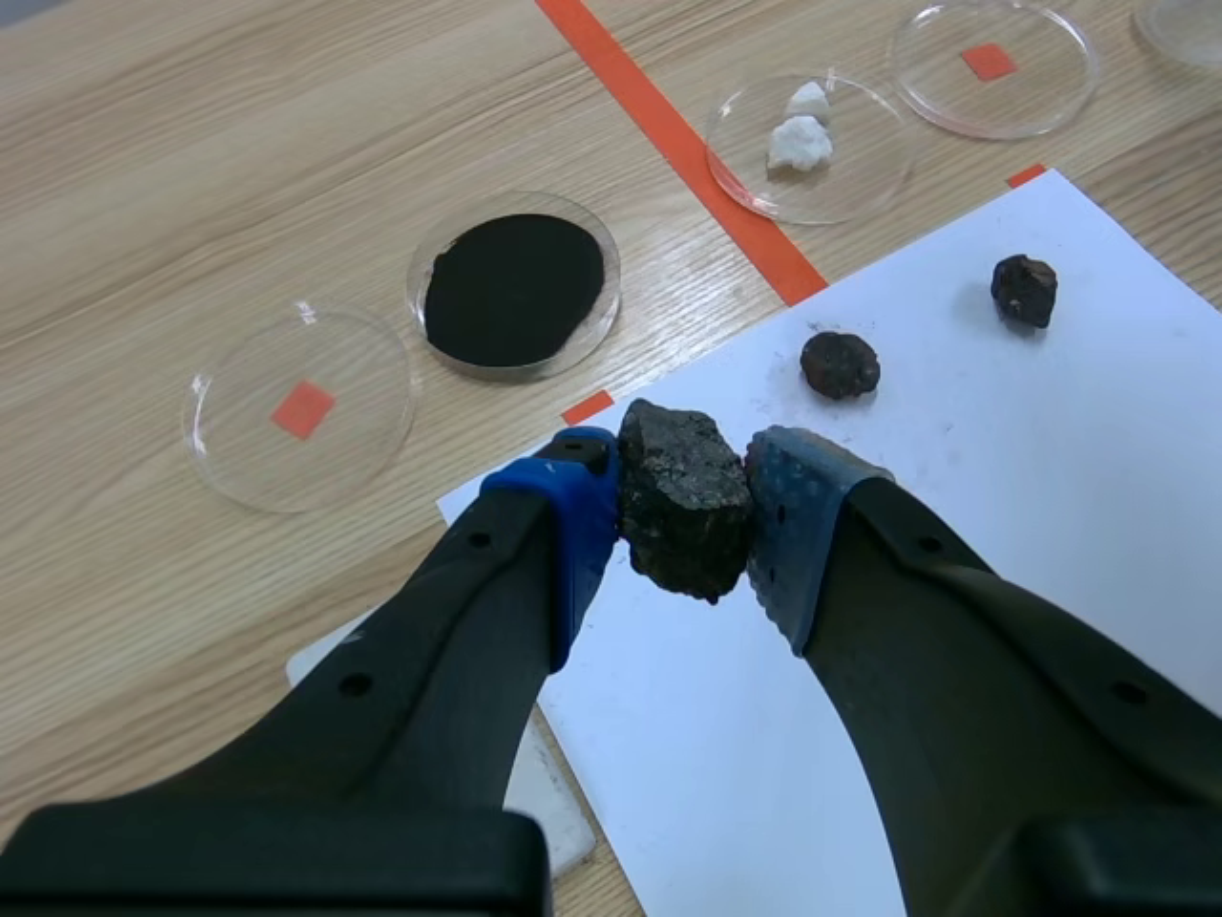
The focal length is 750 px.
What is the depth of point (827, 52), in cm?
36.6
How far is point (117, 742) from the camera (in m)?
0.26
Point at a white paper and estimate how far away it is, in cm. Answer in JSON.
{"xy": [993, 497], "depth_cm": 26.6}
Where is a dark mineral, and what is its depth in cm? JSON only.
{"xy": [678, 493], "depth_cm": 13.5}
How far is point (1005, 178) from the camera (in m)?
0.33
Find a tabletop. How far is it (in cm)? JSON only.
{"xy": [193, 191], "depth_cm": 36.6}
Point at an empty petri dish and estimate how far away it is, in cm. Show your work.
Location: (302, 405)
Edges: (208, 482), (399, 343)
Apparent size = sqrt((399 - 208)^2 + (482 - 343)^2) = 236 px
Physical size: about 9.4 cm
Depth = focal length * physical size / apparent size = 750 * 9.4 / 236 = 29.9 cm
